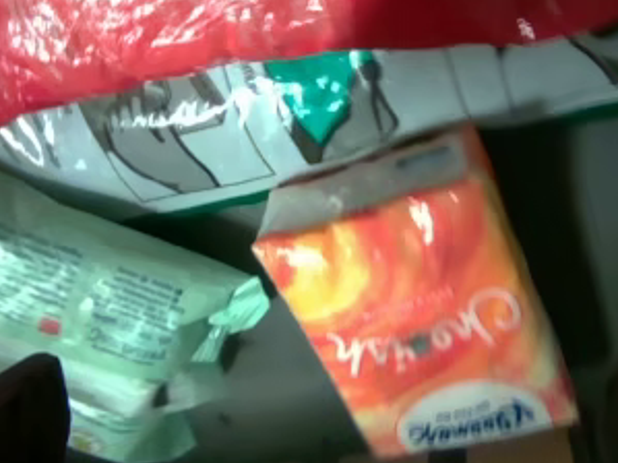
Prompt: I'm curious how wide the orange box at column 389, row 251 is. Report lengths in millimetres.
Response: 49 mm

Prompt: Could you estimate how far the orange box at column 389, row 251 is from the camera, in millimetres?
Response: 136 mm

